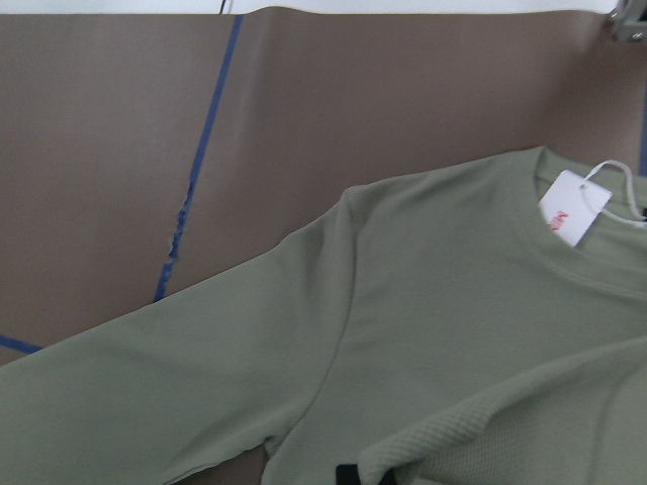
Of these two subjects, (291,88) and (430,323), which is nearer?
(430,323)

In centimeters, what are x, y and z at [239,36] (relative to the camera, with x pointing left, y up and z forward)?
(9.3, 22.2, 50.7)

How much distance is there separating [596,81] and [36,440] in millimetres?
603

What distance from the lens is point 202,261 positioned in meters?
0.448

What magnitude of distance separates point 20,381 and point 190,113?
0.321m

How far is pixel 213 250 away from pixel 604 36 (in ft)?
1.301

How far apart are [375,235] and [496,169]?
0.384 feet

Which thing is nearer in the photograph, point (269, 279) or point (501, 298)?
point (501, 298)

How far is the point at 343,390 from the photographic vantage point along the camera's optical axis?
38.3 centimetres

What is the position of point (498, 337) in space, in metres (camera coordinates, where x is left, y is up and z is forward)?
(-0.135, -0.075, 0.363)

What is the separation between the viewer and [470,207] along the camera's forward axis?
0.395m

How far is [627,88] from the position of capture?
38.7 centimetres

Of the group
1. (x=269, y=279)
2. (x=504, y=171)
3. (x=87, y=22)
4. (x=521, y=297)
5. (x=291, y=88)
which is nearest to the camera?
(x=521, y=297)

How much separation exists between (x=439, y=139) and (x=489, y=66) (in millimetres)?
83

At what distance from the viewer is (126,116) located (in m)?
0.520

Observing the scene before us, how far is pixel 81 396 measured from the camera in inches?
17.44

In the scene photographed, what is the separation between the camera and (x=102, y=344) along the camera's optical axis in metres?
0.451

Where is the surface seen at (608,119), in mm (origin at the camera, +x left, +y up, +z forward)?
(-234, 100, 385)

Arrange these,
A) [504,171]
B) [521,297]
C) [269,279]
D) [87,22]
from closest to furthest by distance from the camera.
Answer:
1. [521,297]
2. [504,171]
3. [269,279]
4. [87,22]

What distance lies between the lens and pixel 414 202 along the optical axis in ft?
1.342

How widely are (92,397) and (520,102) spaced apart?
0.474m

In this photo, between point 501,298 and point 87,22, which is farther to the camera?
point 87,22

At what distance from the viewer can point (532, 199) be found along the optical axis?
38.4 centimetres
